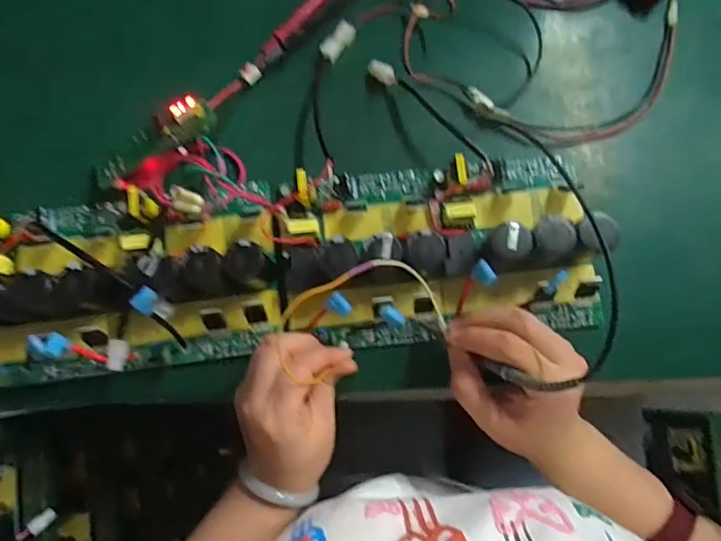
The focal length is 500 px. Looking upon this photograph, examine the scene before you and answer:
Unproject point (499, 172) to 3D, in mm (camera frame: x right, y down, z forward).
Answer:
(112, -80, 405)

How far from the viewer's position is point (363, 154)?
43.0 centimetres

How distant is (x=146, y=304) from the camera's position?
35.0cm

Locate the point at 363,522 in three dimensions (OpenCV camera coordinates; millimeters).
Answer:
(2, 145, 298)

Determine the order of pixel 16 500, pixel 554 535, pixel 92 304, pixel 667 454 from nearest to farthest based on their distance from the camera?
pixel 554 535 → pixel 92 304 → pixel 16 500 → pixel 667 454

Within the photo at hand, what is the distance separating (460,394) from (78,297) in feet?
0.90

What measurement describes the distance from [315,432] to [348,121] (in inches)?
10.05

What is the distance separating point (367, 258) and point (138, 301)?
6.37 inches

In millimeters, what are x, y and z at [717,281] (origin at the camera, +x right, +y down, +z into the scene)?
(351, 10, 501)

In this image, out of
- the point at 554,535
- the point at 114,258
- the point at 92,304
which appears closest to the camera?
the point at 554,535

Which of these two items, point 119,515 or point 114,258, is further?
point 119,515

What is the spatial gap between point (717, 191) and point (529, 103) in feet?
0.68

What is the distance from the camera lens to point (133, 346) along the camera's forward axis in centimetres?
39.0

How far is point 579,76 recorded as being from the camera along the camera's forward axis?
425mm

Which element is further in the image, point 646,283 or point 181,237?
point 646,283

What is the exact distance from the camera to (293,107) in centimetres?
42.9

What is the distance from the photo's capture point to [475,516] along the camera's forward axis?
0.30 meters

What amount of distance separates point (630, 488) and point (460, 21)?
391mm

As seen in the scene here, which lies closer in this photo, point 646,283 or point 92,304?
point 92,304

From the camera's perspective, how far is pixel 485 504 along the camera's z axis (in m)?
0.30

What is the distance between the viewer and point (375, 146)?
430 millimetres

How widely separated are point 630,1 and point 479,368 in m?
0.35

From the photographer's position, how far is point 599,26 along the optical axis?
434mm
